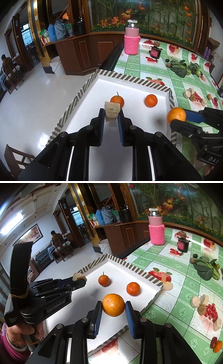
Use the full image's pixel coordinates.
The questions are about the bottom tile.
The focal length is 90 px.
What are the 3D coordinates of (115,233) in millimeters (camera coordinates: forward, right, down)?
(1307, 52, -845)

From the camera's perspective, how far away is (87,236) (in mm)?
3583

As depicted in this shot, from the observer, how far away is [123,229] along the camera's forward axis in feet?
3.882

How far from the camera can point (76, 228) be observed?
9.137 ft

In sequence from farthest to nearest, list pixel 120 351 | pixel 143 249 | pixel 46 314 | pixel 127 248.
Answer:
1. pixel 127 248
2. pixel 143 249
3. pixel 120 351
4. pixel 46 314

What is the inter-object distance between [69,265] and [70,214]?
2274mm

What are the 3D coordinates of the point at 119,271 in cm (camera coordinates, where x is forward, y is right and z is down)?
(27.5, 2.4, -3.5)

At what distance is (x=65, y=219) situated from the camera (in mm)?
2345

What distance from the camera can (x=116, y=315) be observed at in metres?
0.111

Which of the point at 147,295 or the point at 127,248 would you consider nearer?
the point at 147,295

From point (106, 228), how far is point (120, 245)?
409 millimetres

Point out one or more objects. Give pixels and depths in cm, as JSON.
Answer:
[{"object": "stemmed tangerine", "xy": [103, 280], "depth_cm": 23.1}, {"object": "tray", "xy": [140, 270], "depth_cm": 21.0}, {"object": "green tablecloth", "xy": [180, 283], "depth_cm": 18.8}]

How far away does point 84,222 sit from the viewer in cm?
170.7

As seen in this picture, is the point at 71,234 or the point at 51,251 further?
the point at 71,234

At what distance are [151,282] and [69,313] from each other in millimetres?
233

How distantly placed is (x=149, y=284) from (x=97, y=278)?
15.7cm

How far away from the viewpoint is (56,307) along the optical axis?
0.097 meters

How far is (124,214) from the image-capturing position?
3.306 feet
